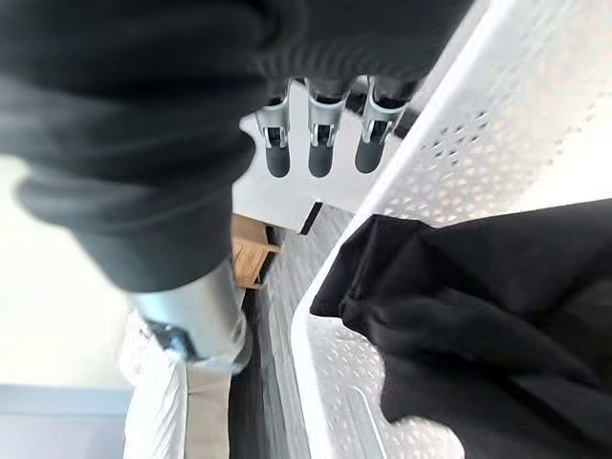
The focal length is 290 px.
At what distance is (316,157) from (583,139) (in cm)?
21.1

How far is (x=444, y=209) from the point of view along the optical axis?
0.23m

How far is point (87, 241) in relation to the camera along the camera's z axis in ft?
0.29

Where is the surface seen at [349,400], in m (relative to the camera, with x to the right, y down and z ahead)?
(0.040, 0.124, 0.225)

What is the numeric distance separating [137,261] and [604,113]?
31.7 centimetres

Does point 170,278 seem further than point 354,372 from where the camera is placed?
No

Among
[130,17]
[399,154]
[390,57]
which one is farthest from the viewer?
[399,154]

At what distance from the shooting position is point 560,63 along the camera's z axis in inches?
7.34

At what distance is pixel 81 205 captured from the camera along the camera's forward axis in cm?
6.7

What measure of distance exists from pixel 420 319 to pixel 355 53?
14.0cm

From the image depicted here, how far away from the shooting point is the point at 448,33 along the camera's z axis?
2.54 inches

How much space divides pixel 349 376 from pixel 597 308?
6.51 inches

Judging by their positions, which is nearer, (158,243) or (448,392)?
(158,243)

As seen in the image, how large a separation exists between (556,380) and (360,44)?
0.471 feet

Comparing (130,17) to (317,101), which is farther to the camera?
(317,101)

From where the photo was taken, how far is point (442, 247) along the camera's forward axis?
164mm

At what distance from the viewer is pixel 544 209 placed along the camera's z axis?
16.4cm

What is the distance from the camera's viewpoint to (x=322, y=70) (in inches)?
2.61

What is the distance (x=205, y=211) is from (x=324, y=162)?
4.30 inches

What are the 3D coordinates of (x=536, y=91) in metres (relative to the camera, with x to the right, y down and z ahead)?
(0.163, -0.102, 0.195)

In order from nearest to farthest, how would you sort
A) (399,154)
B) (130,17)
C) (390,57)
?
(130,17) → (390,57) → (399,154)

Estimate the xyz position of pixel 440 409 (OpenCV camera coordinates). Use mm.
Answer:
(63, 75, 127)

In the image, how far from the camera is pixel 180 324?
0.427 ft
